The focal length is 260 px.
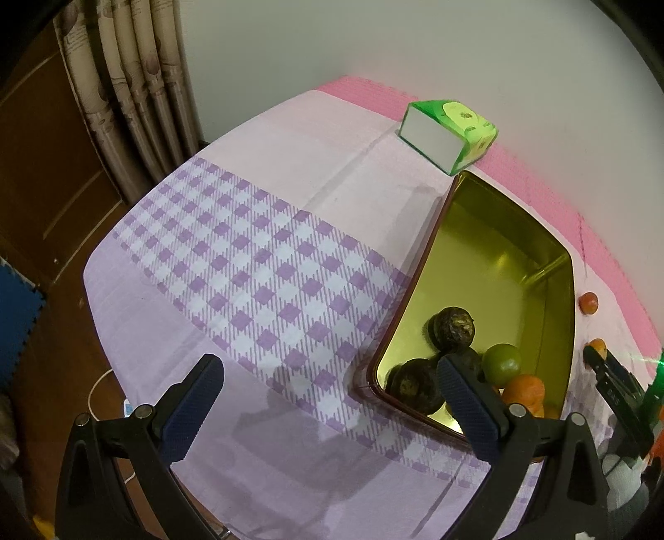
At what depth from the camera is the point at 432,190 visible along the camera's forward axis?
0.883 feet

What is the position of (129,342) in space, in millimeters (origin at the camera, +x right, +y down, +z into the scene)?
(-168, 50, 162)

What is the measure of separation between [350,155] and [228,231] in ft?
0.552

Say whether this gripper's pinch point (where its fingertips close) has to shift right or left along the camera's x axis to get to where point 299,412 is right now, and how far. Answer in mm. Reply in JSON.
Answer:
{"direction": "left", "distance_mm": 21}

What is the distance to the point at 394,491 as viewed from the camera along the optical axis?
0.140 m

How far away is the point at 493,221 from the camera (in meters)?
0.249

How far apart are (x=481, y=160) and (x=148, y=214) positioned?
0.472 meters

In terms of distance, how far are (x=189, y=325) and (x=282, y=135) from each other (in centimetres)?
25.2

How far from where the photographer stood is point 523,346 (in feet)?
0.651

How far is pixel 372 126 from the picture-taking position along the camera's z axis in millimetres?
318

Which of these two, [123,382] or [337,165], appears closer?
[123,382]

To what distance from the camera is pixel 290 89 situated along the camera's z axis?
528 mm

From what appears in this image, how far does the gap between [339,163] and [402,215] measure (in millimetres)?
95

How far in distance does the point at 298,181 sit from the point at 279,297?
129 millimetres

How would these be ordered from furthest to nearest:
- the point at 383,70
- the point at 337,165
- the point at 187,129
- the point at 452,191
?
the point at 187,129 > the point at 383,70 > the point at 337,165 > the point at 452,191

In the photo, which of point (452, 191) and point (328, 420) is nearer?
point (328, 420)

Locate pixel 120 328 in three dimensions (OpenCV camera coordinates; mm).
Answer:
(-181, 40, 165)

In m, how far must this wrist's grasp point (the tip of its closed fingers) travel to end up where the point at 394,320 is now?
0.045

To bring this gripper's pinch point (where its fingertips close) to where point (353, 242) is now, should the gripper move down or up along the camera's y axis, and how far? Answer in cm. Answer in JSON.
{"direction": "up", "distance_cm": 6.9}

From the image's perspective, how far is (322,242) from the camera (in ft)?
0.720

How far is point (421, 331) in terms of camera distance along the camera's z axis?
0.195m

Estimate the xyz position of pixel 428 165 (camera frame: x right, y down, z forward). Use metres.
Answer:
(0.127, -0.151, 0.291)

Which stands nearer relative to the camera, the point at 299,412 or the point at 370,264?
the point at 299,412

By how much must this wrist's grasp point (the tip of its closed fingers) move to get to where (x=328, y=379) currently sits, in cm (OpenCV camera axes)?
(-0.1, 3.4, 4.3)

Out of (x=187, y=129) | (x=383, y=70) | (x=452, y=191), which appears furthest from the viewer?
(x=187, y=129)

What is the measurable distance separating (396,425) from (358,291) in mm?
109

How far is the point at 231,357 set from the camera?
6.76 inches
